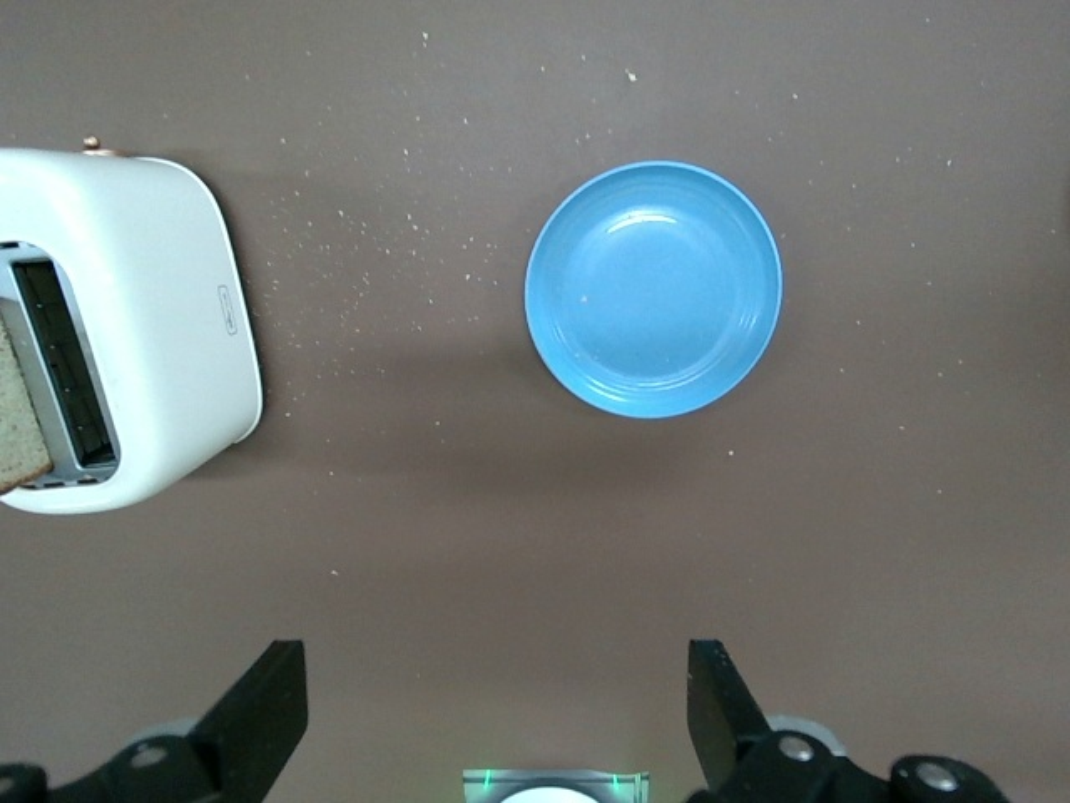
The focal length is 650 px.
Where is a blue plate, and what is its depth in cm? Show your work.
Pixel: (652, 290)
Opposite edges: (561, 382), (746, 196)
Apparent size = √((746 − 561)² + (382 − 196)²) = 262 px
Physical size ≈ 19.7 cm
Depth = focal length × physical size / apparent size = 650 × 19.7 / 262 = 48.9 cm
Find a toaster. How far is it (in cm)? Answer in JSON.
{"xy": [159, 320], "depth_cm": 40.8}
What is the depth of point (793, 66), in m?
0.47
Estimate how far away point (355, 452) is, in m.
0.57
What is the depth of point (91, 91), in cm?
48.8
